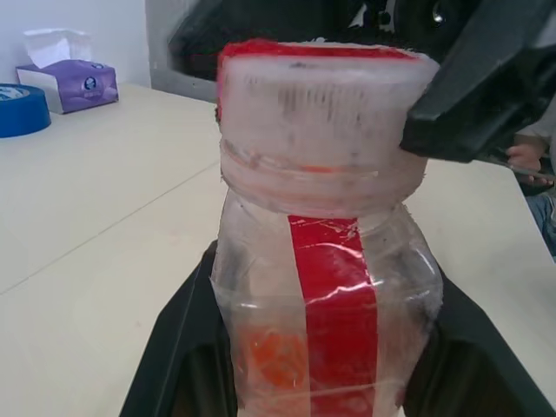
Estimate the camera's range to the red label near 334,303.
about 2.2 in
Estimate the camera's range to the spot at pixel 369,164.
about 2.2 in
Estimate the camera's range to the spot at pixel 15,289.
about 9.1 in
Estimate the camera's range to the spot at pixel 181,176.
about 15.7 in
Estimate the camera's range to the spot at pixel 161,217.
about 12.7 in
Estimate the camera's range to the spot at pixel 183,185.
about 15.0 in
